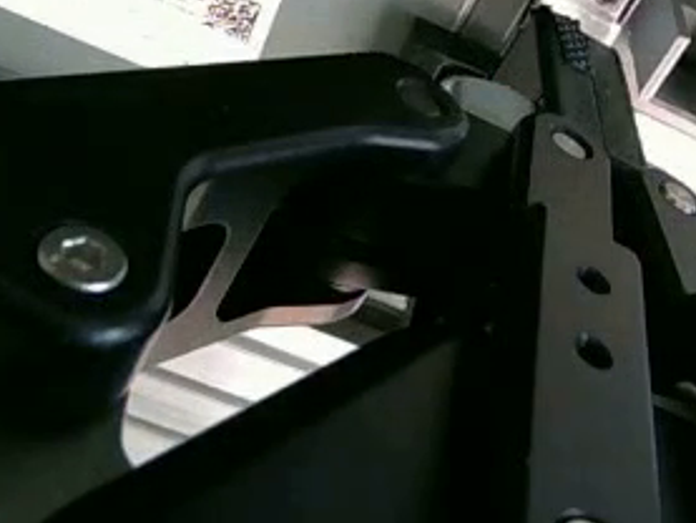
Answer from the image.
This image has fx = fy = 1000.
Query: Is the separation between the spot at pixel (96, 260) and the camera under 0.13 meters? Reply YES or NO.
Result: YES
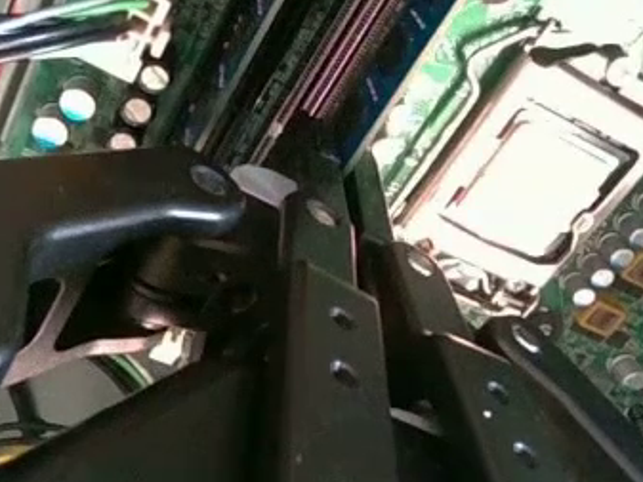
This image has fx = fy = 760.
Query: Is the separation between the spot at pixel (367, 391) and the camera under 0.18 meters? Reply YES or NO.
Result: YES
